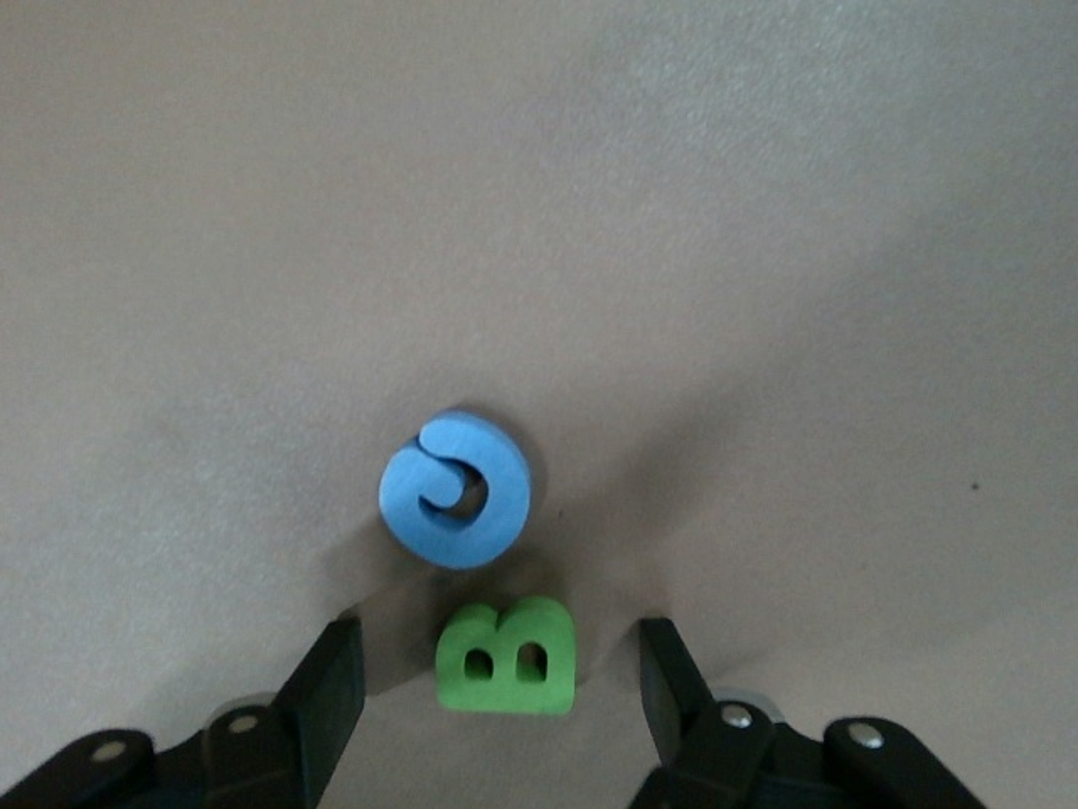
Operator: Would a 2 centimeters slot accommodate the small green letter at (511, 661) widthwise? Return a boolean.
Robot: false
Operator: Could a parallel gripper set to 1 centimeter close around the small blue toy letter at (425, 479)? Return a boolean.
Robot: false
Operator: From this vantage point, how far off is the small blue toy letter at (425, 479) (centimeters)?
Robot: about 13.6 centimeters
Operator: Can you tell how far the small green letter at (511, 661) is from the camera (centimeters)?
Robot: about 14.3 centimeters
